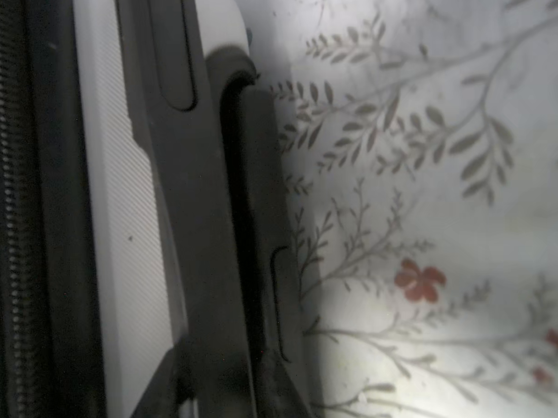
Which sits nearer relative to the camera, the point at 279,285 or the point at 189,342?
the point at 189,342

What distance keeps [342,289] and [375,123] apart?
0.062 meters

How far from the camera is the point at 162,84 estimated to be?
8.1 cm

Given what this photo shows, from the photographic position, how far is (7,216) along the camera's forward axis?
65mm

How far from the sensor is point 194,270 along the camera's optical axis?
7.9 centimetres

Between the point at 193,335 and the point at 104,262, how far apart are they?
0.032m

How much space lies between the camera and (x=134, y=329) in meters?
0.083

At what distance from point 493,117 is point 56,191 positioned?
11.9cm

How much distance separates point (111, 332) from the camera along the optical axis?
80 millimetres

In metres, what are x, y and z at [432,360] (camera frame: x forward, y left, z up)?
(0.112, -0.047, -0.045)

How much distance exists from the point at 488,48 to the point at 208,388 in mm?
112

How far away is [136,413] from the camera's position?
6.6 centimetres

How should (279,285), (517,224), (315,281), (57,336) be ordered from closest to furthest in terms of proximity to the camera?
(57,336) → (517,224) → (279,285) → (315,281)

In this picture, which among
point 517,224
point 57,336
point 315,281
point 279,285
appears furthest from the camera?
point 315,281

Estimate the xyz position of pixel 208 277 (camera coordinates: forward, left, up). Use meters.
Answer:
(0.081, 0.020, -0.017)

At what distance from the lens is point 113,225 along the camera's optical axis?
0.082 m

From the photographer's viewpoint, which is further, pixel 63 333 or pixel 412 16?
pixel 412 16

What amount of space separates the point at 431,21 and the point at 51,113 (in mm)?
115

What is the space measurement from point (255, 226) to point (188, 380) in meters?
0.050

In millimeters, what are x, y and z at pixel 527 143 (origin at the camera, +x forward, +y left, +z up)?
(90, -61, 16)

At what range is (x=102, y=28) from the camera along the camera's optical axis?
83mm

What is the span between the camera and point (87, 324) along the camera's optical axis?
76 mm

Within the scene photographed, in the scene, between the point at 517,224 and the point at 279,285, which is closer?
the point at 517,224
